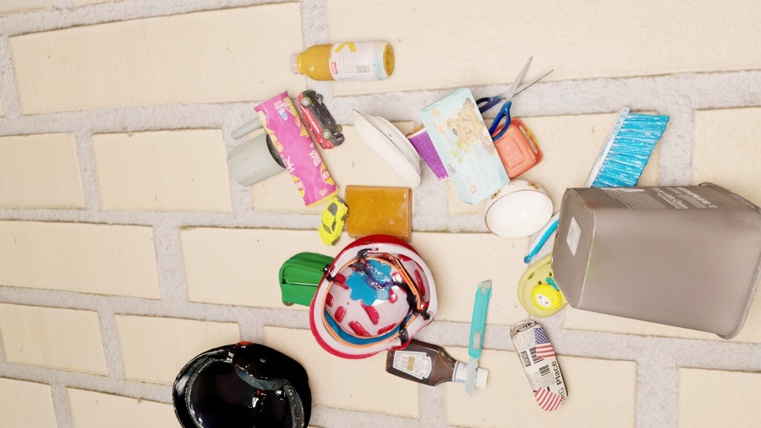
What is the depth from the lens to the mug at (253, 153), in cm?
107.2
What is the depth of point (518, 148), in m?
0.87
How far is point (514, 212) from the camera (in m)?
0.90
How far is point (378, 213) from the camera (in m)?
1.02
